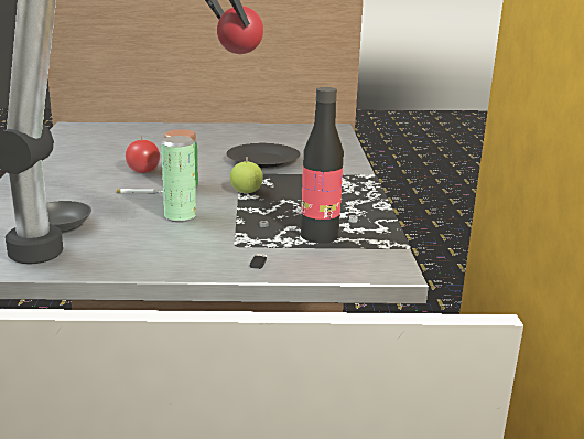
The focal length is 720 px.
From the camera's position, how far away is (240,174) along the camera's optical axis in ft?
4.212

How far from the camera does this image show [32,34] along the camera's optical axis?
0.903 m

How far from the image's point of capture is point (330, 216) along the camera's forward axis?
110.2cm

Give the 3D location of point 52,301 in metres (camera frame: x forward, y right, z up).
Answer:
(2.709, -0.921, -0.315)

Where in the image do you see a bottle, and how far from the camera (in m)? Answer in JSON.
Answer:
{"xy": [322, 173], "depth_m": 1.073}

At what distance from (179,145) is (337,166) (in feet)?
0.830

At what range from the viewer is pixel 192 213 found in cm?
118.2

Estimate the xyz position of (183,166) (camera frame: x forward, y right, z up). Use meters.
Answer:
(1.141, -0.173, 0.085)

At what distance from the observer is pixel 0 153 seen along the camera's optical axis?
3.152 ft

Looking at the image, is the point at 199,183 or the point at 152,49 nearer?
the point at 199,183

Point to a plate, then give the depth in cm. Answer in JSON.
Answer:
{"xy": [263, 153], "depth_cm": 153.5}

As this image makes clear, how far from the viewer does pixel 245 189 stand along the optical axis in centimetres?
129.2

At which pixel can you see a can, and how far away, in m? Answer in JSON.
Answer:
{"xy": [179, 178], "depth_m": 1.147}

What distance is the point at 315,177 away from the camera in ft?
3.536

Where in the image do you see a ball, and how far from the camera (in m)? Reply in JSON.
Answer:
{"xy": [238, 32], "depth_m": 0.852}

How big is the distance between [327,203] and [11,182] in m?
0.460

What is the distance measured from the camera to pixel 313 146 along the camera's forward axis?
1.069 m

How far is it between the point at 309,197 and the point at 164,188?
24.3 cm

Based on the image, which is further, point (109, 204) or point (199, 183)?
point (199, 183)

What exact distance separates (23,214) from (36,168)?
70 mm
